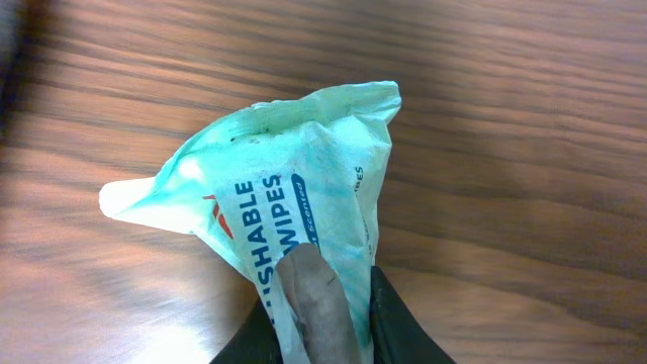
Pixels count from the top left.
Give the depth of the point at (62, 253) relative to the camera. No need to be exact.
about 11 centimeters
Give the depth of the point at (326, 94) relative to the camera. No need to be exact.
about 9 centimeters
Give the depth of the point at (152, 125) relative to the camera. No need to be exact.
about 12 centimeters
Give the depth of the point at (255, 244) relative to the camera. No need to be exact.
about 7 centimeters
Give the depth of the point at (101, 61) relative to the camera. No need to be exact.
about 12 centimeters
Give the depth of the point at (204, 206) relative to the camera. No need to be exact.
about 8 centimeters
